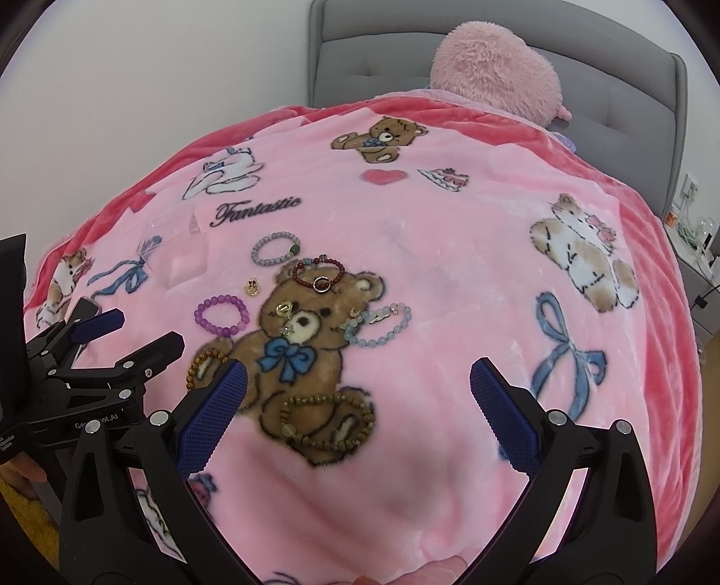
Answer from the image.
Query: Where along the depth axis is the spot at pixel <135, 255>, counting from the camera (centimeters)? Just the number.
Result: 39
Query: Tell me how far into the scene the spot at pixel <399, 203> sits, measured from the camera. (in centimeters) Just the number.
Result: 41
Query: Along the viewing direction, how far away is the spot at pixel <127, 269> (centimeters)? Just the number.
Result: 35
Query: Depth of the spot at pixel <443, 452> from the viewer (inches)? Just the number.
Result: 7
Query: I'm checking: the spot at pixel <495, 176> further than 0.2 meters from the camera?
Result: yes
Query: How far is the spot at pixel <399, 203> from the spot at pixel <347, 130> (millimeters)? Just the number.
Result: 357
